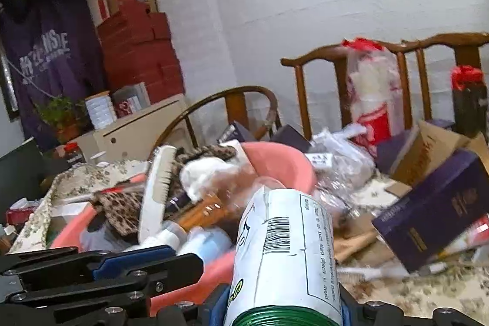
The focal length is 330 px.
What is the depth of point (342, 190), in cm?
42.7
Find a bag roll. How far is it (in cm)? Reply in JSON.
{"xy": [285, 274], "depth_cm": 10.5}
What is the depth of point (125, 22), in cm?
130.0
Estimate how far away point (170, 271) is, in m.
0.19
